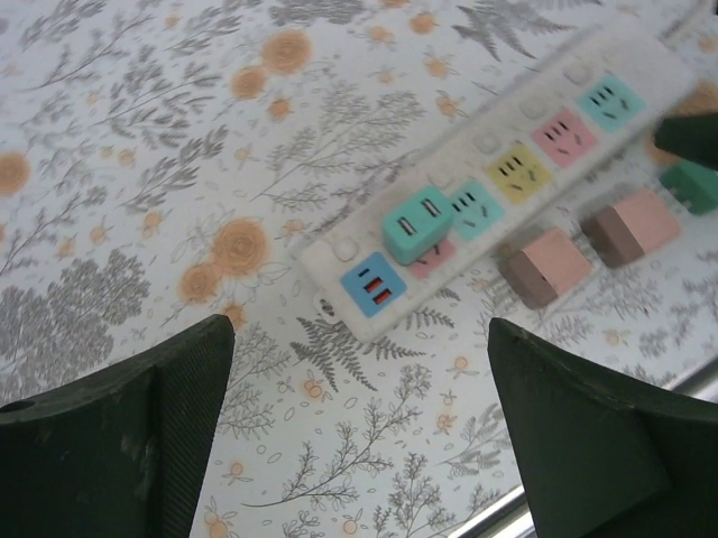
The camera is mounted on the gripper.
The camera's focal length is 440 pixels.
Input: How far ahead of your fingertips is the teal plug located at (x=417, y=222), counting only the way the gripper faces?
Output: approx. 105 millimeters
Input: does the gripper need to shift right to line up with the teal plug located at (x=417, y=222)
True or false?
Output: true
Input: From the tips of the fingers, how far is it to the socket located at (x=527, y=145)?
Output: approx. 224 millimeters
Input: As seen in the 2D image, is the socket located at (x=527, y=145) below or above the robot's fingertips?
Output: above
